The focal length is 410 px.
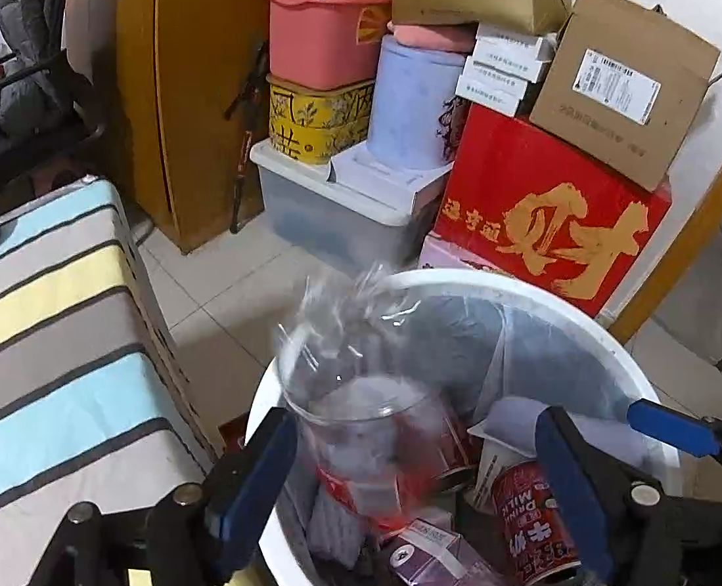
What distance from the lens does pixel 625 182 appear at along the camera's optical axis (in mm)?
531

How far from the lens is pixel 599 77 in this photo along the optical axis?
461 mm

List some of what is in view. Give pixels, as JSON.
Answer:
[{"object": "clear bag", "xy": [355, 419]}]

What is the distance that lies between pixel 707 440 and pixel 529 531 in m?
0.10

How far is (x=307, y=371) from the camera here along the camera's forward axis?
8.19 inches

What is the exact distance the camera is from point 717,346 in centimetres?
85.1

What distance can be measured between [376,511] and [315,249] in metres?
0.81

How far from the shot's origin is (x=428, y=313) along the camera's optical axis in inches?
10.31

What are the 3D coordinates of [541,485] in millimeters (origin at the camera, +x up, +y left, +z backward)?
(-110, -100, -195)

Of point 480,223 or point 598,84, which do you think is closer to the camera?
point 598,84

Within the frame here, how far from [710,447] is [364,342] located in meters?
0.21

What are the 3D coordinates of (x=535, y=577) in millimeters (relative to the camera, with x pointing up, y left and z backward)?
(-138, -80, -146)

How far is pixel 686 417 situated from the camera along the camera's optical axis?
148 mm

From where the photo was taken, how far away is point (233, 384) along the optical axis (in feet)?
2.45

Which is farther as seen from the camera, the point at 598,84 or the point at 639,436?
the point at 598,84

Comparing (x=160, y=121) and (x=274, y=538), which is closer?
(x=274, y=538)

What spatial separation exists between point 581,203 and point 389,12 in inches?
20.63

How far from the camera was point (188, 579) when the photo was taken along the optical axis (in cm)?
5.2
